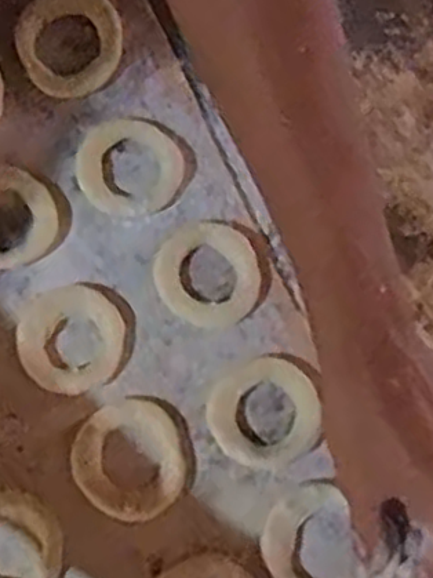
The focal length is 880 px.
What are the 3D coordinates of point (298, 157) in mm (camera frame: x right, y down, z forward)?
(37, -59, 397)

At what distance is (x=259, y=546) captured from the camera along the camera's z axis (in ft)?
1.567

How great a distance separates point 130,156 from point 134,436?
0.157 metres

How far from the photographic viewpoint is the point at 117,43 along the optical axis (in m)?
0.512

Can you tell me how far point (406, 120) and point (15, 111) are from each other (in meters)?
0.229

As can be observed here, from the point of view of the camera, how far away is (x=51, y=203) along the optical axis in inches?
19.50

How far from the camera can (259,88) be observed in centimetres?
38.8

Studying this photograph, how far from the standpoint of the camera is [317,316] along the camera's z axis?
43.0cm

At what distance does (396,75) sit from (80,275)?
0.735 ft

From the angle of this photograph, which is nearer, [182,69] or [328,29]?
[328,29]

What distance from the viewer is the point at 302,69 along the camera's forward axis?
1.262 feet

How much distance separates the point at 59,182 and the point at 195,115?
0.089 meters

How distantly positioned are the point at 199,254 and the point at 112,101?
0.343ft

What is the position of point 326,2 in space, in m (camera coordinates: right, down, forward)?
(0.048, -0.125, 0.380)

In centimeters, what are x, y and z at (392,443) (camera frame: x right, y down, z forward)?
(8.1, 7.1, 42.3)

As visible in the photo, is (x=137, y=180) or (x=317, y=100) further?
(x=137, y=180)

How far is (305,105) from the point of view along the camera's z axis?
1.277ft

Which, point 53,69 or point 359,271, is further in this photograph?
point 53,69

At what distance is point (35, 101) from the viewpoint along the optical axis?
1.652 ft

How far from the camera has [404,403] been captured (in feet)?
1.390

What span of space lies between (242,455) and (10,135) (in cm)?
22.2
